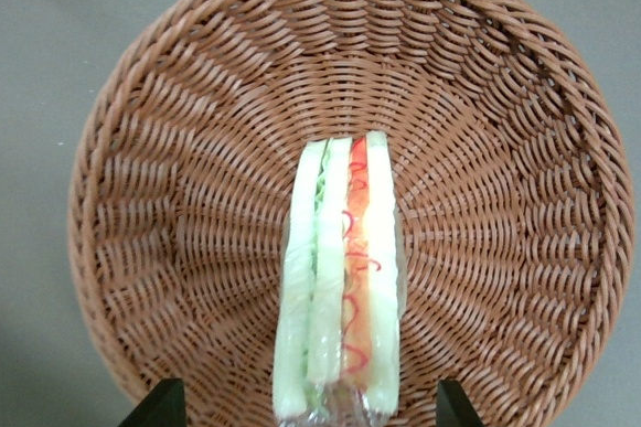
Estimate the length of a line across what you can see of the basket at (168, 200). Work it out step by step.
True span ≈ 29.4 cm
Edges: (70, 241), (633, 241)
Span in the image = 633 − 70 = 563 px
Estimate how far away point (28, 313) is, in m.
0.28
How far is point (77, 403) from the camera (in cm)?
29.0
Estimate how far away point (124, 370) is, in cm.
23.1
